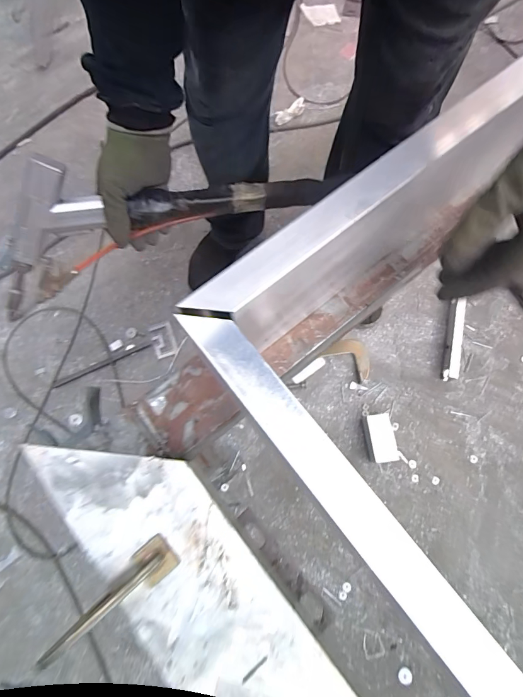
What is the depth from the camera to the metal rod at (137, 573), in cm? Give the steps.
Edges: (36, 667), (170, 546)
Real size across the line of sight ≈ 12.7 cm
Apparent size = √((170 - 36)² + (667 - 546)²) = 181 px
Focal length ≈ 380 px
Distance = focal length · real size / apparent size = 380 · 12.7 / 181 = 26.7 cm
